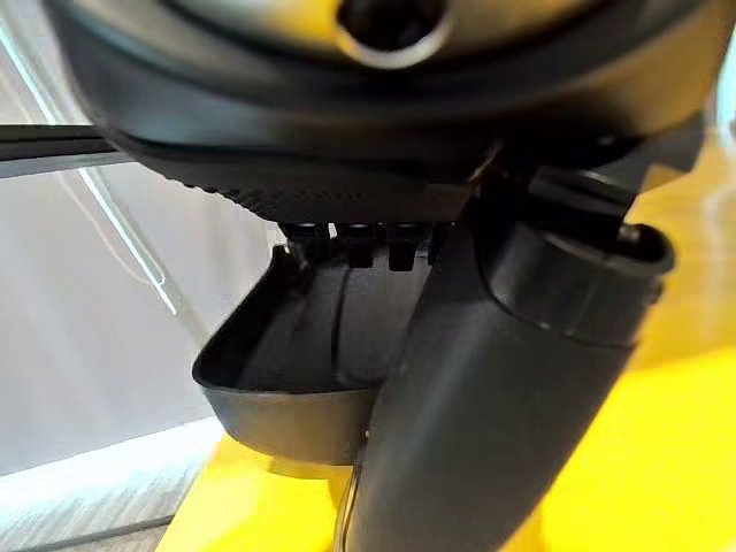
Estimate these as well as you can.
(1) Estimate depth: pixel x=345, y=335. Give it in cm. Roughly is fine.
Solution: 14 cm
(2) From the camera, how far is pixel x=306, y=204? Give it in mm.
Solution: 79 mm
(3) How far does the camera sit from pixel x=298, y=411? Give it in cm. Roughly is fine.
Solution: 11 cm
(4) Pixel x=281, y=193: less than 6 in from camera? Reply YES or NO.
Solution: YES
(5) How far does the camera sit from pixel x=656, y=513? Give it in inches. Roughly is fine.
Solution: 4 in
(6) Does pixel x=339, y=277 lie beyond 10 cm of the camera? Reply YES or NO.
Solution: YES
